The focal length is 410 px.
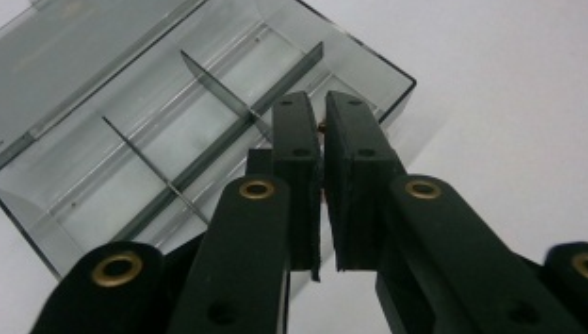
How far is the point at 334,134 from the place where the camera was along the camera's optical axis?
101 millimetres

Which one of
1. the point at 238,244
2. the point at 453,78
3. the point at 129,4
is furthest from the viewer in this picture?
the point at 129,4

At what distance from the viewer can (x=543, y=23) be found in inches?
10.55

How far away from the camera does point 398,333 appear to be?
0.077 meters

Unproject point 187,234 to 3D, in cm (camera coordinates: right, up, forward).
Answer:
(-5.8, -3.7, 22.5)

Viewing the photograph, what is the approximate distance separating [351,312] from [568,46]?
21.8 centimetres

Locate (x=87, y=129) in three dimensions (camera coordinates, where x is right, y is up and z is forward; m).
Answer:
(-0.117, 0.021, 0.228)

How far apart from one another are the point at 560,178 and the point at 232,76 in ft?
0.664

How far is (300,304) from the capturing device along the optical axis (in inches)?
8.45

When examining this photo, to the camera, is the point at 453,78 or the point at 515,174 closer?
the point at 515,174

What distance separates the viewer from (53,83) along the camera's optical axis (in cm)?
26.4

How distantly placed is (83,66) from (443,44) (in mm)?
240

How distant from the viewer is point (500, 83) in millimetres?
254

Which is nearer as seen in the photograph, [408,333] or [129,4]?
[408,333]

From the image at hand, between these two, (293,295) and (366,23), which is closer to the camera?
(293,295)

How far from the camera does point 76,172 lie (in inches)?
9.23

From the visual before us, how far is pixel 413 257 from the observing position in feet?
0.223

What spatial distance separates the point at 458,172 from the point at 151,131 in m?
0.183

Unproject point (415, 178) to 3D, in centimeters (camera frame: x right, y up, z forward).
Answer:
(2.4, -0.2, 8.2)

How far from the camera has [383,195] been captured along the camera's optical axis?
82 millimetres

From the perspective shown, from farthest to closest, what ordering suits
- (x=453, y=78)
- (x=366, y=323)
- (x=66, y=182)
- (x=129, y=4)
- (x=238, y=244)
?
(x=129, y=4)
(x=453, y=78)
(x=66, y=182)
(x=366, y=323)
(x=238, y=244)

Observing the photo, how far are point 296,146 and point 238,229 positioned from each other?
0.029 meters

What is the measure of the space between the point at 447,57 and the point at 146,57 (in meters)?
0.186
